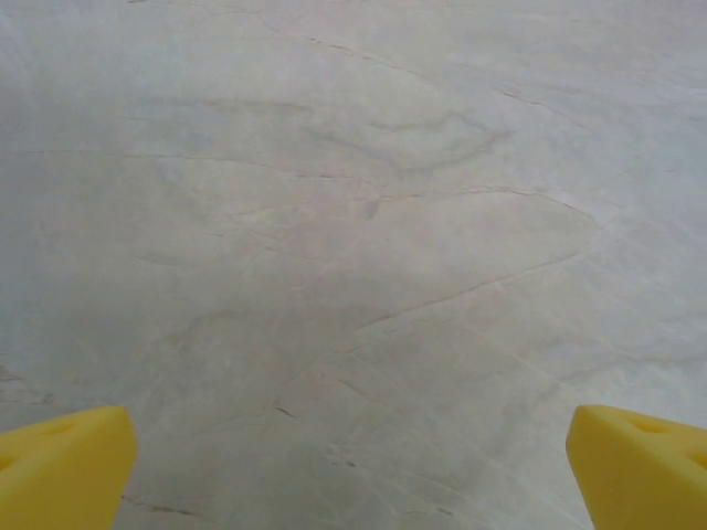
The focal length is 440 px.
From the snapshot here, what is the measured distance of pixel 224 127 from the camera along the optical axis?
0.644ft

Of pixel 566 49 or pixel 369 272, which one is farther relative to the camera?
pixel 566 49

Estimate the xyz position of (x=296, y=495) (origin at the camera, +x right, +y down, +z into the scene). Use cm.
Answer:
(-1.6, 7.1, 13.3)

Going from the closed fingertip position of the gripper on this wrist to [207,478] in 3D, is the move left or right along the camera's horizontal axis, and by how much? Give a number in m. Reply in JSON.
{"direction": "left", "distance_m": 0.044}

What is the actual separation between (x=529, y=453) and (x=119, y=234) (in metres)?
0.169

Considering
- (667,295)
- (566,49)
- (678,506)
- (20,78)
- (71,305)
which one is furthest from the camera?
(566,49)

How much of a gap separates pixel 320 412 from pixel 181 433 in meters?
0.045

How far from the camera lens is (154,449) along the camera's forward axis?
0.445 feet

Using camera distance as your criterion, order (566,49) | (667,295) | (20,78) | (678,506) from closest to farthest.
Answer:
(678,506) → (667,295) → (20,78) → (566,49)

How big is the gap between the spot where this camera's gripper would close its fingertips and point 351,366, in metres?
0.060

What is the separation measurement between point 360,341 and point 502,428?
0.057 metres

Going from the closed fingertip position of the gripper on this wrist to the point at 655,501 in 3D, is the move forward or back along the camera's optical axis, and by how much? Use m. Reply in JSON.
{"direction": "back", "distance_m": 0.024}

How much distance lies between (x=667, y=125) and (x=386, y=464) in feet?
0.729

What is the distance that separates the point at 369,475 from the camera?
0.138 metres

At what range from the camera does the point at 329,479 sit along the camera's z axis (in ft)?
0.446

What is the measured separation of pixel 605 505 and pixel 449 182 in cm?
13.9

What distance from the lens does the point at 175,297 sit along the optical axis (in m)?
0.158

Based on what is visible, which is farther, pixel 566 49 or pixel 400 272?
pixel 566 49

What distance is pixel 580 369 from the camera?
159 millimetres

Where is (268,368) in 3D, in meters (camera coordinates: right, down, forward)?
(-0.027, 0.035, 0.150)

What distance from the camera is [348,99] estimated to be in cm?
21.1

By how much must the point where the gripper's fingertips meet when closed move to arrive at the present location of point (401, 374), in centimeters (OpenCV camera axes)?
(1.8, 0.3, 6.0)

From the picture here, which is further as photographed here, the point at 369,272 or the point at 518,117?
the point at 518,117

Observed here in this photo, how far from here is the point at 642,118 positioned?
0.732 ft

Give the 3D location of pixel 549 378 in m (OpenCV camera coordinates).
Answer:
(0.074, 0.041, 0.157)

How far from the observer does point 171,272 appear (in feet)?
0.534

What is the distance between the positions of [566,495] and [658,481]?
85mm
